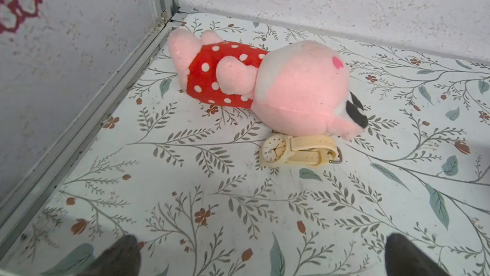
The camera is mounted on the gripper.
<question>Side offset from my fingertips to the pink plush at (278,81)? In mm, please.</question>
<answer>Should be 13 mm to the right.</answer>
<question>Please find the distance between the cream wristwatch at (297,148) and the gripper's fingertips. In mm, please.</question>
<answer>Looks like 152 mm.</answer>
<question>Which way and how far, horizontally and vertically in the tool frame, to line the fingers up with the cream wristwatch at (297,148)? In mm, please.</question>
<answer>Move the gripper 32 mm to the right and 59 mm down.</answer>
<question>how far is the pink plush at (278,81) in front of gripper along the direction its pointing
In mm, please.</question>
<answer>Approximately 142 mm.</answer>
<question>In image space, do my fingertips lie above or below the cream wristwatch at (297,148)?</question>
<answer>In the camera image, the fingertips are below the cream wristwatch at (297,148).</answer>
